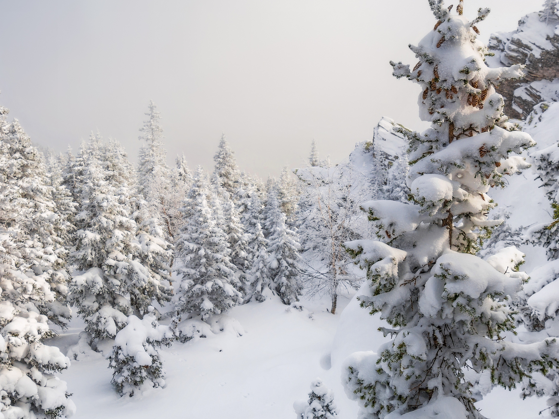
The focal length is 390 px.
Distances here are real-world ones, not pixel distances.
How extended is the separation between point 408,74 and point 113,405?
1876 centimetres

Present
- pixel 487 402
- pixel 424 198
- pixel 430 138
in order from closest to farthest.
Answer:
1. pixel 424 198
2. pixel 430 138
3. pixel 487 402

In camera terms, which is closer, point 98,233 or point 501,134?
point 501,134

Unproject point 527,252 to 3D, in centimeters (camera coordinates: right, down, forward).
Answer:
(1438, 251, 2158)

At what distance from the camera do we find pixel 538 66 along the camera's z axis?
36.3 meters

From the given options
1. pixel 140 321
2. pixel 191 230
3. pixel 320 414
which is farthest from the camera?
pixel 191 230

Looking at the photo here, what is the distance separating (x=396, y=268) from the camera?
569 cm

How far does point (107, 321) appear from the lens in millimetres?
22000

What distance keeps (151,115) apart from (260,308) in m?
28.1

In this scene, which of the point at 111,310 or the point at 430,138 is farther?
the point at 111,310

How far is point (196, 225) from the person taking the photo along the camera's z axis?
27.6 metres

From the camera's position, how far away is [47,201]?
2317cm

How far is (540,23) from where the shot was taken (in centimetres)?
3893

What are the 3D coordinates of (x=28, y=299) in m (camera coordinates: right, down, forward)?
(-8.30, 3.01, 13.91)

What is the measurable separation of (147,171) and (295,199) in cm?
1891

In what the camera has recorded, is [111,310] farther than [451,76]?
Yes

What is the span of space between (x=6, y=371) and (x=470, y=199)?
44.3 feet

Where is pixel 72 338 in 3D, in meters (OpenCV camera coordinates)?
(-11.99, 7.59, 24.14)

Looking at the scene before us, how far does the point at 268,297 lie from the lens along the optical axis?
3128 centimetres

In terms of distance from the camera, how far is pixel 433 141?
255 inches

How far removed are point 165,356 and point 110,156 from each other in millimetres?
21771

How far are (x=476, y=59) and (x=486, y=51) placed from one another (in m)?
0.81

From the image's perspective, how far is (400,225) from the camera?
19.7ft
